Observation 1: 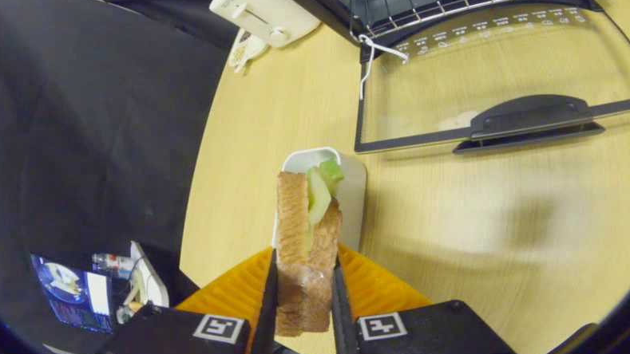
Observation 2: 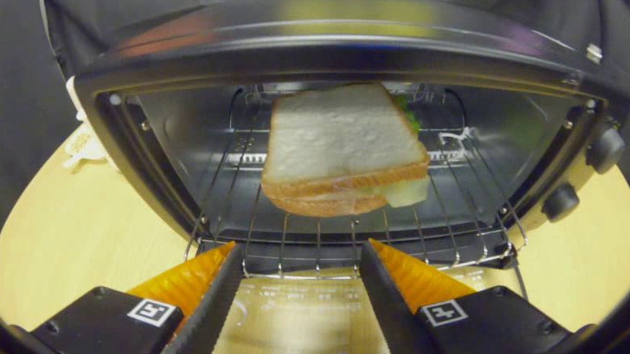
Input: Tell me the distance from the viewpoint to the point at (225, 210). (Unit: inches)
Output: Estimated at 8.3 inches.
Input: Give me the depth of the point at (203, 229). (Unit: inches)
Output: I'd say 7.3 inches.
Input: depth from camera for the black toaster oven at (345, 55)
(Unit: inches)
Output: 2.9 inches, roughly.
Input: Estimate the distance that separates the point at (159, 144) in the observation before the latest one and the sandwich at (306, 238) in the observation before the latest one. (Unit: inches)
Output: Close to 31.7 inches.
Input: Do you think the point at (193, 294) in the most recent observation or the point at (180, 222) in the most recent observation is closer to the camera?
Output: It looks like the point at (193, 294) in the most recent observation is nearer.
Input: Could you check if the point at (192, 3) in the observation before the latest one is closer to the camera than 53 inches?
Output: Yep
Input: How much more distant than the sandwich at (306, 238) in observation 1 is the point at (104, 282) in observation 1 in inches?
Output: It's 21.4 inches farther away.
